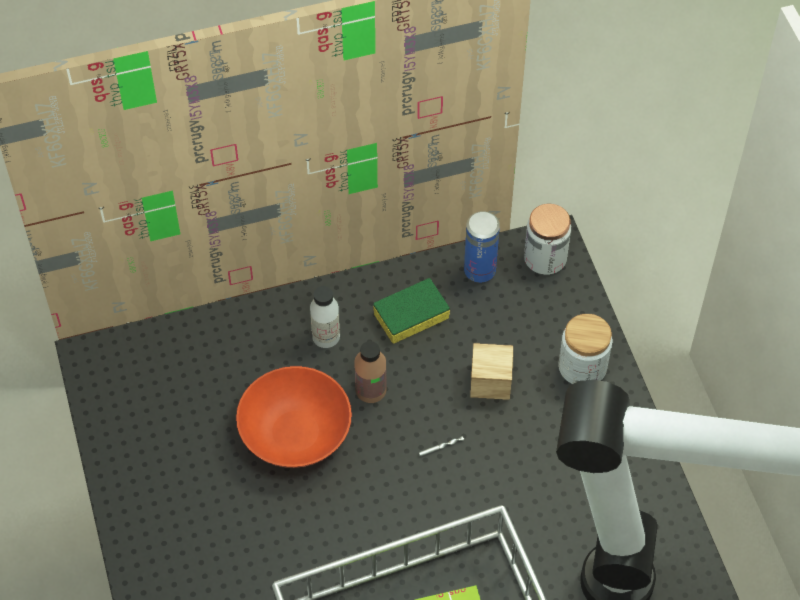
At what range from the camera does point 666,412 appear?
2.267 m

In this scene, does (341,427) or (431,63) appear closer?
(341,427)

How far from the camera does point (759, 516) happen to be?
335.2 cm

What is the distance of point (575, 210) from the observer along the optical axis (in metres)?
3.746

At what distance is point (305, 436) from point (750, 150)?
2.946ft

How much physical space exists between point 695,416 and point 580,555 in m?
0.439

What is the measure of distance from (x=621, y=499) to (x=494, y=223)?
24.42 inches

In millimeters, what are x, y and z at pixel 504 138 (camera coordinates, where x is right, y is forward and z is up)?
(193, 3247, 298)

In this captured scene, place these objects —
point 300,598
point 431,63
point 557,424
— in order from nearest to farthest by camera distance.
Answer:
point 300,598 < point 557,424 < point 431,63

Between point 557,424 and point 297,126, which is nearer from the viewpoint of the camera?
point 557,424

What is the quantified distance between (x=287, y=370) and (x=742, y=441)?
2.568ft

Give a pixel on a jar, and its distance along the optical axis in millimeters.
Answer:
(547, 239), 2828 millimeters

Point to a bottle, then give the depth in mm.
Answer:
(324,318), 2762 mm

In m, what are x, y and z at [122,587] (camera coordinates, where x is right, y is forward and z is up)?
(-0.411, 2.606, -0.425)

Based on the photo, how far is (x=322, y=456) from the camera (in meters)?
2.695

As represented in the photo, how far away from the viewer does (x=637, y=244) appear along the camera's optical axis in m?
3.698

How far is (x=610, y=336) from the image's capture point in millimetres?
2724

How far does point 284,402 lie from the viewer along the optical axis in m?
2.769

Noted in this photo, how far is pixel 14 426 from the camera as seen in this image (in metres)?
3.457
